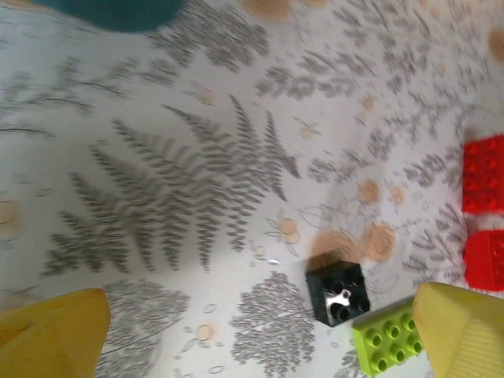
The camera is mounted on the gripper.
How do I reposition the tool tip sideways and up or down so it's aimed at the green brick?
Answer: 8.8 cm to the right and 10.9 cm down in the gripper's frame.
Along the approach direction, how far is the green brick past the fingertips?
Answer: 7.2 cm in the pointing direction.
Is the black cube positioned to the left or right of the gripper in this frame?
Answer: Easy: right.
